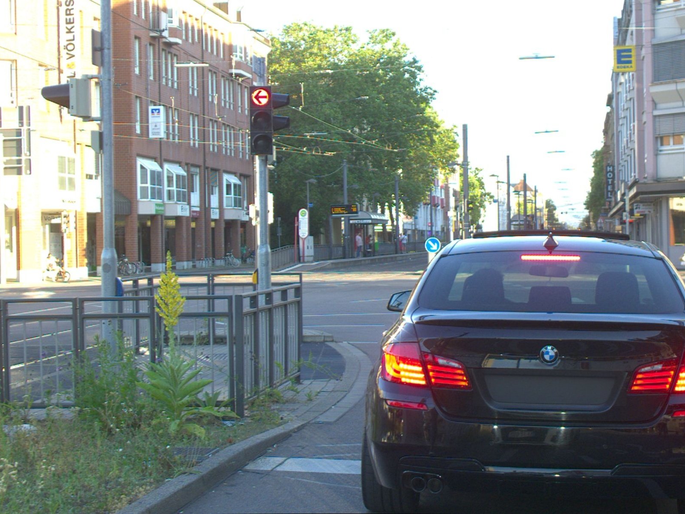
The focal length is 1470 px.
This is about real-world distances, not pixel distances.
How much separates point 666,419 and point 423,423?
3.57ft

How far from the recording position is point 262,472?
30.2ft

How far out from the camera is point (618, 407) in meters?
6.47

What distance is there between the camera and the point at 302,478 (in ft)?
29.4

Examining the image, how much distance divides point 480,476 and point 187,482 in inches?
91.8

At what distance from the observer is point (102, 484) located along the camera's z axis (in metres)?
8.42

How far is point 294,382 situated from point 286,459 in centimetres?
283

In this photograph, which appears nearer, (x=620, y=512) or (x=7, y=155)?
(x=620, y=512)

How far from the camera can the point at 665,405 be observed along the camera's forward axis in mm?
6582

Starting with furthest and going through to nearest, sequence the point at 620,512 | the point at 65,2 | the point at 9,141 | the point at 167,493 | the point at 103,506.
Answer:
1. the point at 65,2
2. the point at 9,141
3. the point at 167,493
4. the point at 103,506
5. the point at 620,512

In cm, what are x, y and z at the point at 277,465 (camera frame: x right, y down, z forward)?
(-42, 133, 947)

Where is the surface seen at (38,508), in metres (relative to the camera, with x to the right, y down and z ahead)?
(-1.61, 1.33, 7.78)

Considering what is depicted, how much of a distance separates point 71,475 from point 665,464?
3.70 m

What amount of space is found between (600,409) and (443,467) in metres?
0.75

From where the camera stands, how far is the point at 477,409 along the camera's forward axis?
6.68m

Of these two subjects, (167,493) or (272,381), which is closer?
(167,493)

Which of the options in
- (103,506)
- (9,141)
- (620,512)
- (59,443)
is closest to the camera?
(620,512)

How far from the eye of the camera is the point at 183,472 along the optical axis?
336 inches

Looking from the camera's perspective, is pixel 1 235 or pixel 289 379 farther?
pixel 1 235

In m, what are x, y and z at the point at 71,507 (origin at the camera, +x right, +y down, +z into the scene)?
(-1.42, 1.31, 7.70)

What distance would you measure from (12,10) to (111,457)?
62.6 meters

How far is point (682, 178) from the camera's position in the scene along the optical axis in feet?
205

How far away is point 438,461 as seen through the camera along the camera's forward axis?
21.7 feet
